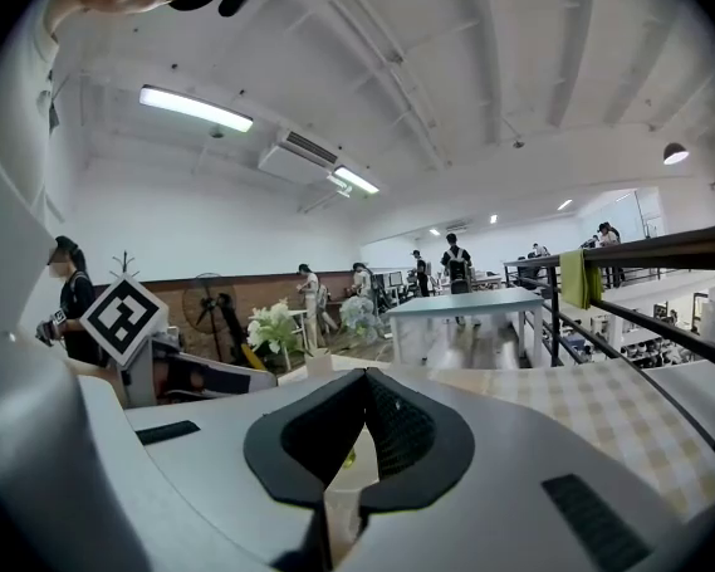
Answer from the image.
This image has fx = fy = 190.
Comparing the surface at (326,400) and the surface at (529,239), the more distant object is the surface at (529,239).
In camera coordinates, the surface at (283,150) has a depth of two hundred two centimetres.
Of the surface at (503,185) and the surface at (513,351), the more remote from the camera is the surface at (503,185).
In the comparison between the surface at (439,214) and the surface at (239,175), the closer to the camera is the surface at (239,175).
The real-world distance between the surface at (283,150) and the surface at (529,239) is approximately four hundred sixty-seven centimetres.
